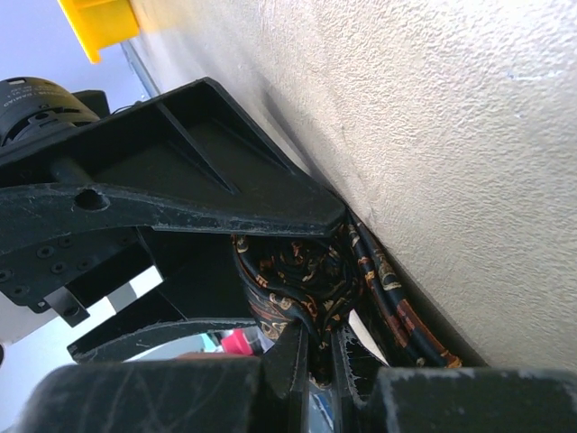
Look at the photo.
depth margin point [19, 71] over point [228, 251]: 19.4 inches
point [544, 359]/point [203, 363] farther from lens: point [544, 359]
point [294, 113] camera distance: 5.7 inches
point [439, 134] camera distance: 3.0 inches
